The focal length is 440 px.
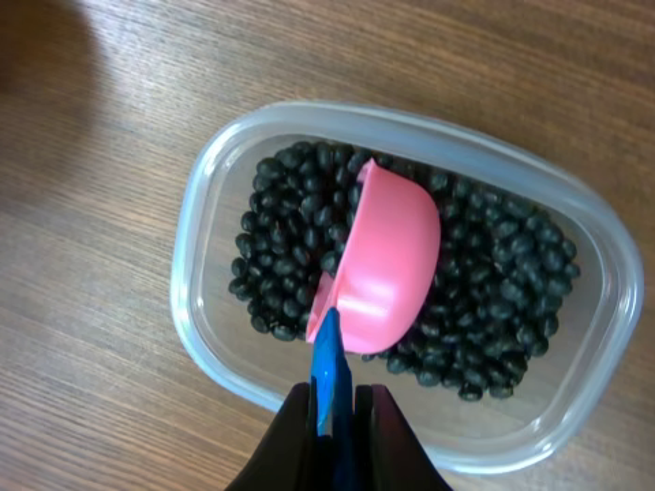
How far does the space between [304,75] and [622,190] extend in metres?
0.16

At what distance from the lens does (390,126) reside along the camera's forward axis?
5.58 inches

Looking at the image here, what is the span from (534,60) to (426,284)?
0.361 ft

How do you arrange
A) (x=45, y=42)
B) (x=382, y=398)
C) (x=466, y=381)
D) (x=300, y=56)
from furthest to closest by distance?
(x=45, y=42), (x=300, y=56), (x=466, y=381), (x=382, y=398)

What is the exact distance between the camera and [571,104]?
19.1 centimetres

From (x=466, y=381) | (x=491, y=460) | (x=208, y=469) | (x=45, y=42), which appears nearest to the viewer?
(x=491, y=460)

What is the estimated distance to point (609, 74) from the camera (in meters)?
0.18

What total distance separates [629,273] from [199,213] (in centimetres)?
14.6

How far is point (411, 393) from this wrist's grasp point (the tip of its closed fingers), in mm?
162

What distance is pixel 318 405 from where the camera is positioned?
0.09m

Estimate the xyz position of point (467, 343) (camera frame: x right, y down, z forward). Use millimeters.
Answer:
(60, 42, 188)

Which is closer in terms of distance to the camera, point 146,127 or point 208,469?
point 146,127

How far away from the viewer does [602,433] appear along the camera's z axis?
0.23 metres

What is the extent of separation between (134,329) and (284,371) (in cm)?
12.9

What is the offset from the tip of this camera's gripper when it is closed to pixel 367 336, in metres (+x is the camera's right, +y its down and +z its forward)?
(0.013, 0.003, 0.087)

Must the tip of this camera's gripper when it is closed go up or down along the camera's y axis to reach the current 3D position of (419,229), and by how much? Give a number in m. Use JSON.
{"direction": "up", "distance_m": 0.041}

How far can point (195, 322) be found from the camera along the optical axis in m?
0.17

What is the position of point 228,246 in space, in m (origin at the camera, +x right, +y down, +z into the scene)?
(-0.042, 0.000, 0.190)

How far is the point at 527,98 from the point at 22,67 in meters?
0.26

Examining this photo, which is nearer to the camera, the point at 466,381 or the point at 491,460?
the point at 491,460

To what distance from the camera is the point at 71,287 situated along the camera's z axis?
0.893 feet

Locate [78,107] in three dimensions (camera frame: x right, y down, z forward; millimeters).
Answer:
(-133, -74, 240)

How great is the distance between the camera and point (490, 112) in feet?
0.65

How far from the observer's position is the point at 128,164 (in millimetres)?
243

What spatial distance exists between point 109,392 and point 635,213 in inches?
12.40

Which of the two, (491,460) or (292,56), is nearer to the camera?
(491,460)

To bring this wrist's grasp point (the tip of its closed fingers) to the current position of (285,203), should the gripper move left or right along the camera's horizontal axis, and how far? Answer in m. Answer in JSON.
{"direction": "left", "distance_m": 0.021}
